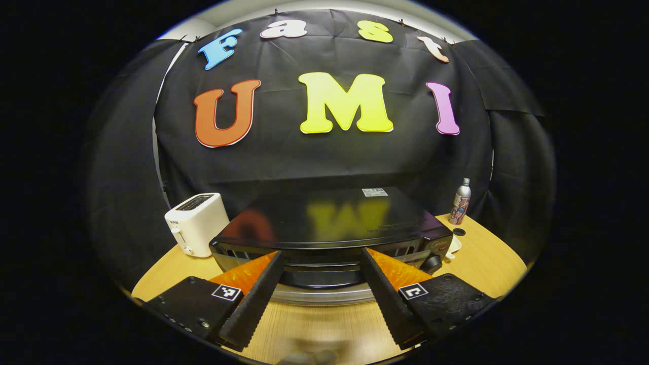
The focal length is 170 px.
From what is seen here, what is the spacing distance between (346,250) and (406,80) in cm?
73.0

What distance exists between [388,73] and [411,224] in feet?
2.179

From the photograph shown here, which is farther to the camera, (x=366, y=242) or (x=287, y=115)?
(x=287, y=115)

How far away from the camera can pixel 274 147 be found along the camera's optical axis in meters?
0.498

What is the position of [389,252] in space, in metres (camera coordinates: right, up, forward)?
(0.072, -0.081, 0.152)

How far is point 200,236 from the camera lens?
0.305m

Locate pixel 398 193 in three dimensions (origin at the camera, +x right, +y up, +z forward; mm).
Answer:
(145, -16, 288)

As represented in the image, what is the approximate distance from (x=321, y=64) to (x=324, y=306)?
80.3cm

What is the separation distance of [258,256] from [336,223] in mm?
107

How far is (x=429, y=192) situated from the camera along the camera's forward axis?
1.846ft

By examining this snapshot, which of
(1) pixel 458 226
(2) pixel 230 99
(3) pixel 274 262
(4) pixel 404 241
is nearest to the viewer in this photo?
(3) pixel 274 262

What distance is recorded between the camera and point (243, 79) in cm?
44.2

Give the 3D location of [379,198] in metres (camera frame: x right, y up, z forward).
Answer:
(0.098, -0.025, 0.270)

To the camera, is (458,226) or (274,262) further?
(458,226)

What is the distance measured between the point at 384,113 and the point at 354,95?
0.127m

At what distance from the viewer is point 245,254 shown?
16.1 centimetres

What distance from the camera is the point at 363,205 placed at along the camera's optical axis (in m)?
0.251

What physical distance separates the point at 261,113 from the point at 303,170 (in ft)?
0.897

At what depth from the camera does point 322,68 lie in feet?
1.505

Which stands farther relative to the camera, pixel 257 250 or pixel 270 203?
pixel 270 203

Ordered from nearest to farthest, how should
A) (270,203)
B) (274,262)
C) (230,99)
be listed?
(274,262), (270,203), (230,99)

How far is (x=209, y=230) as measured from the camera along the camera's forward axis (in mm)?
349

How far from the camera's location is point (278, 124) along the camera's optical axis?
48.8cm
